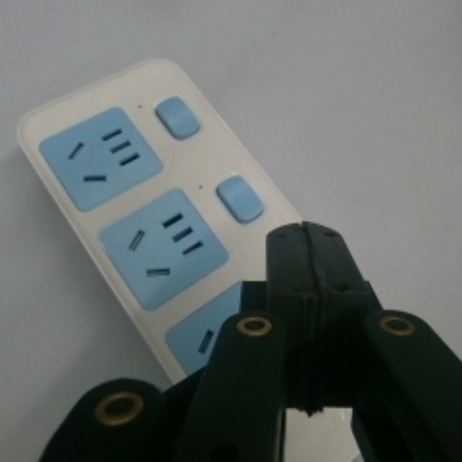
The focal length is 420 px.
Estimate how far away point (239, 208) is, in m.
0.154
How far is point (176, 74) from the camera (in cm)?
17.4
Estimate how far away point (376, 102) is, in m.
0.220
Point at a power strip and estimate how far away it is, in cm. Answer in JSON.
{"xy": [172, 205], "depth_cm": 15.2}
